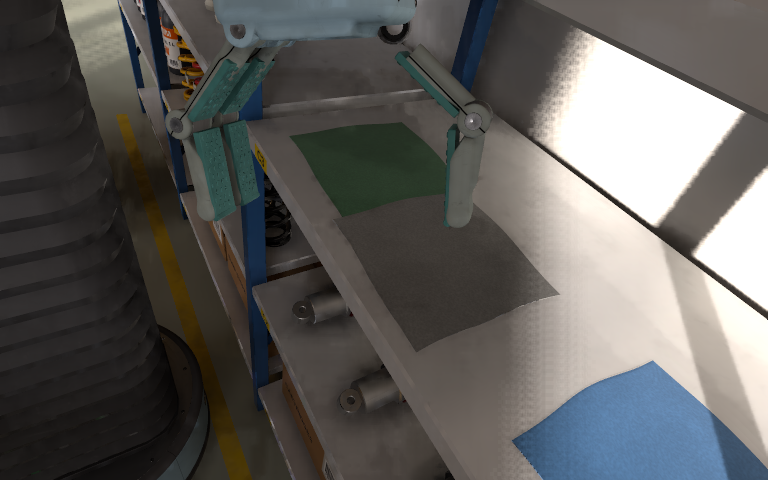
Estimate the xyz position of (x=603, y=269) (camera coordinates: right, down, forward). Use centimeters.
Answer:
(27.4, 3.7, 56.2)

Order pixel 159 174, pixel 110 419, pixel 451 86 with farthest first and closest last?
pixel 159 174 → pixel 110 419 → pixel 451 86

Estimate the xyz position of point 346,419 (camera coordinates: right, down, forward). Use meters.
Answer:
(-0.063, 0.303, 0.760)

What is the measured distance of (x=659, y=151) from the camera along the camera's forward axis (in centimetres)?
63.0

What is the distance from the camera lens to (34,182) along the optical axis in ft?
1.664

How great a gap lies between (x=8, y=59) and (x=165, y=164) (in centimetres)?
177.7

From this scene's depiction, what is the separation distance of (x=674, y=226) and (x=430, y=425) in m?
0.481

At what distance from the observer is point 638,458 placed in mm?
385

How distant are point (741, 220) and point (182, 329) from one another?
146.2 cm

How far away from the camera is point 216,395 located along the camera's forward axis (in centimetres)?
132.5

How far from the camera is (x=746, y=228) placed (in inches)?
22.16

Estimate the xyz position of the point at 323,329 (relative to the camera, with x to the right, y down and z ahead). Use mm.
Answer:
(-119, 176, 885)

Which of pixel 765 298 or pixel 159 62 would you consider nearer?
pixel 765 298

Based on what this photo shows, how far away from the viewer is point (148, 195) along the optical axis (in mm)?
1905

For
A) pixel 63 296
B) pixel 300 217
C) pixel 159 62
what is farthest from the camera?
pixel 159 62

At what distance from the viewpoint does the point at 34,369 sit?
2.256ft

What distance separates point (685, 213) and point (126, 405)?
38.91 inches

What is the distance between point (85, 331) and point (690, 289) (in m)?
0.853

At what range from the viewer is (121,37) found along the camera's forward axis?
2974 millimetres

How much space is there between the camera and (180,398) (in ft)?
3.475

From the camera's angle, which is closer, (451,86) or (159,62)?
(451,86)

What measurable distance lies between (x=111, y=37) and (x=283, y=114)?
2.952m

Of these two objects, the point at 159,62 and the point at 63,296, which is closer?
the point at 63,296
